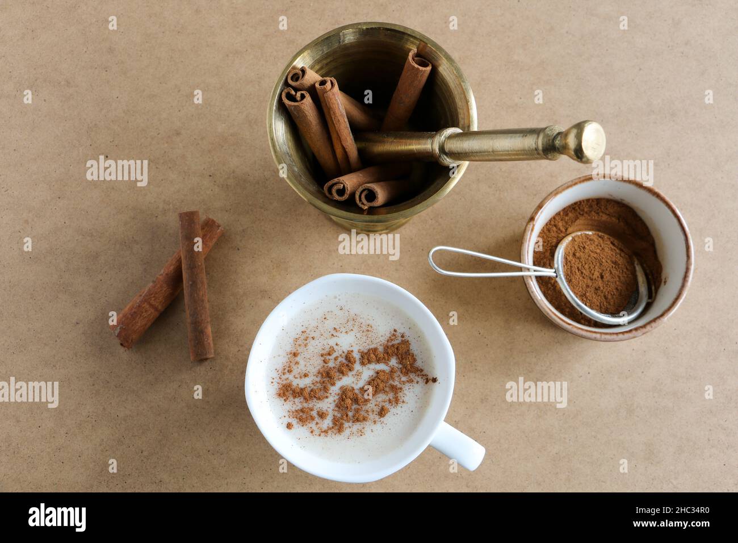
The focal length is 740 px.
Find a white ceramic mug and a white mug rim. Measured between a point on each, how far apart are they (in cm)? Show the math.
White ceramic mug: at (405, 448), depth ≈ 37.0 cm
White mug rim: at (437, 397), depth ≈ 37.5 cm
Gap across the image ≈ 2.9 cm
Depth gap = 37.5 - 37.0 = 0.5 cm
Distance = √(gap across the image² + depth gap²) = √(2.9² + 0.5²) = 2.9 cm
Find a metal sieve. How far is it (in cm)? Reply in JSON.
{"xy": [561, 279], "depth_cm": 38.7}
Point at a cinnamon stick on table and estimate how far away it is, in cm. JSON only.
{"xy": [196, 287], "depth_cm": 40.5}
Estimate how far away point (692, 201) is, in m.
0.429
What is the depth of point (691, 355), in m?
0.424
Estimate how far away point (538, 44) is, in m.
0.435
